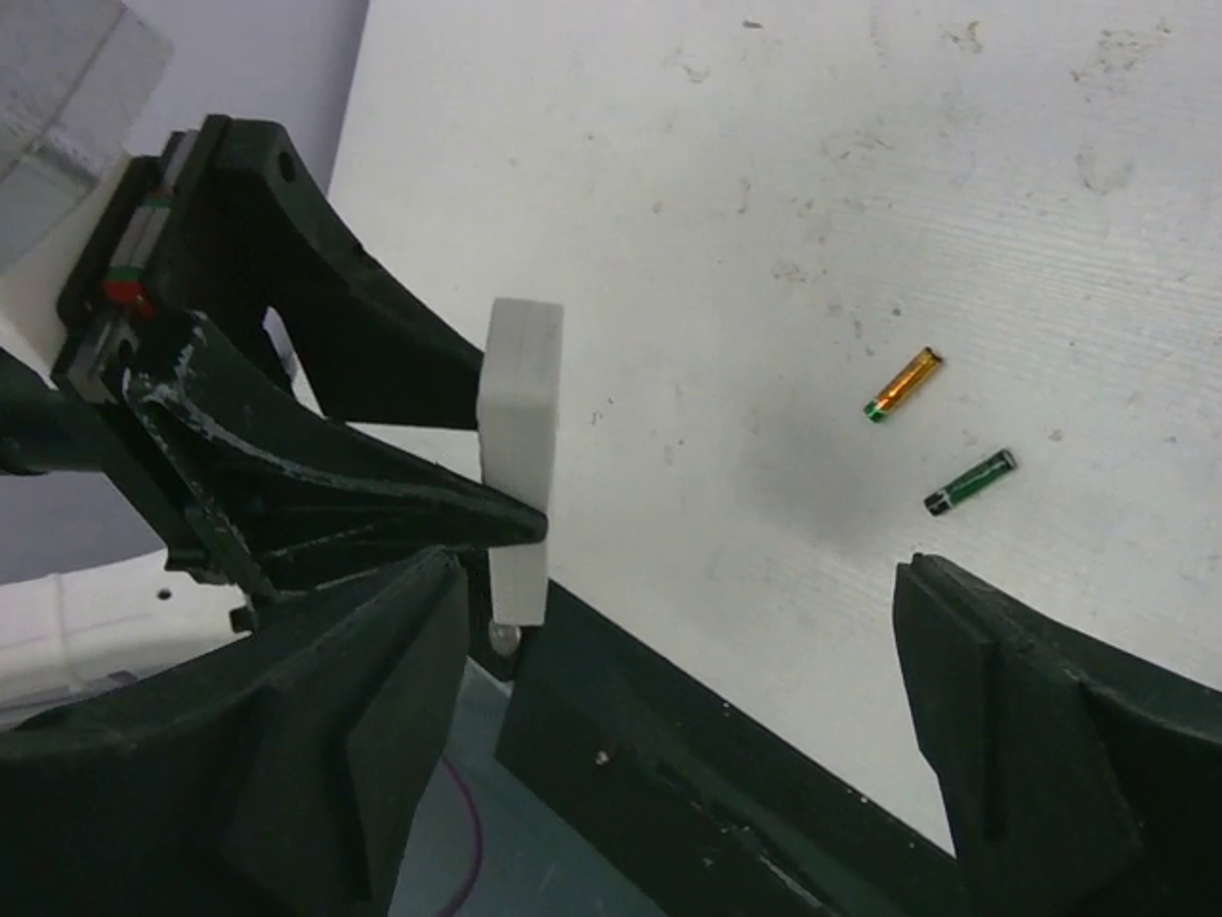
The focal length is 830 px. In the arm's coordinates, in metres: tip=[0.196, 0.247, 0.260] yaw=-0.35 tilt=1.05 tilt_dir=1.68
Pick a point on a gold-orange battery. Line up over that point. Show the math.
Gold-orange battery: at (930, 362)
Going straight down, the gripper lands at: (1053, 509)
Offset right in the image ≈ -0.051 m
Offset up in the image ≈ 0.067 m
Image right, in the arm's axes = (cos(yaw), sin(yaw)) = (cos(-0.35), sin(-0.35)) = (0.939, -0.343)
Image up, in the arm's axes = (-sin(yaw), cos(yaw)) = (0.343, 0.939)
Move = offset right × image right + offset up × image up = -0.051 × (0.939, -0.343) + 0.067 × (0.343, 0.939) = (-0.025, 0.080) m
New position = tip + move = (0.196, 0.247) + (-0.025, 0.080) = (0.171, 0.327) m
Distance to move = √((-0.025)² + 0.080²) = 0.084 m
Lined up before the move (within 0.02 m)? 0.084 ≥ 0.02, so no
